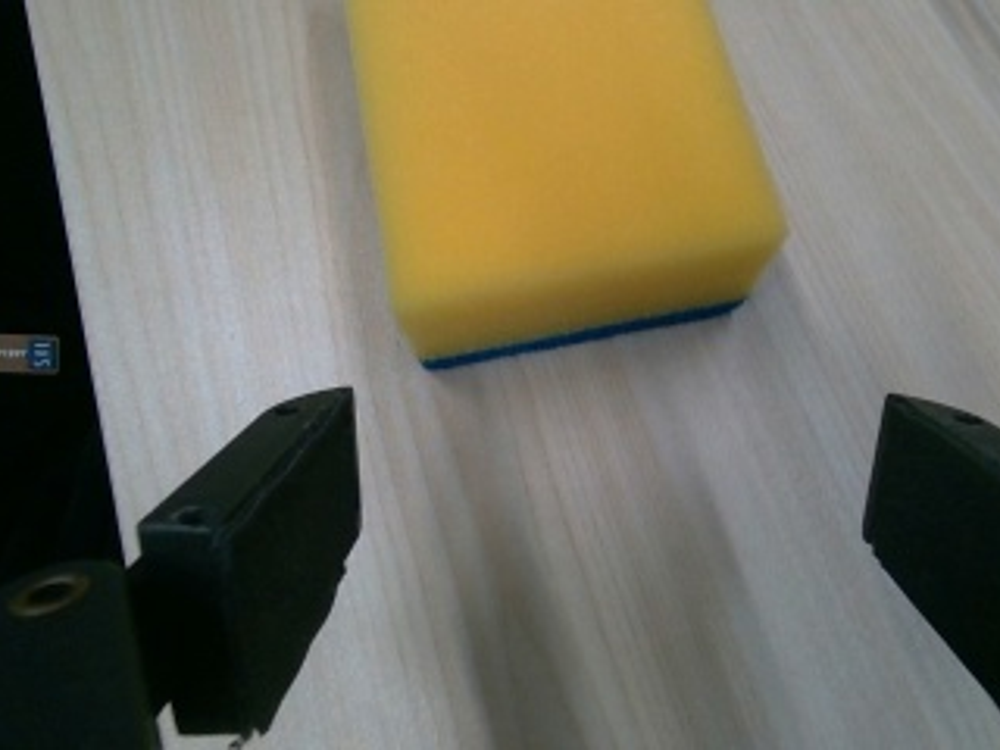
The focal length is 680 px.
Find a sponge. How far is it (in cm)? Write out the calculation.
Location: (582, 210)
Edges: (373, 188), (752, 126)
Span in pixels = √((752 - 373)² + (188 - 126)²) = 384 px
Real span ≈ 7.0 cm
Depth = focal length · real span / span in pixels = 680 · 7.0 / 384 = 12.4 cm
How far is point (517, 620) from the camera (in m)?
0.13
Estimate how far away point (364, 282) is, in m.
0.15
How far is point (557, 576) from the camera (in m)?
0.13
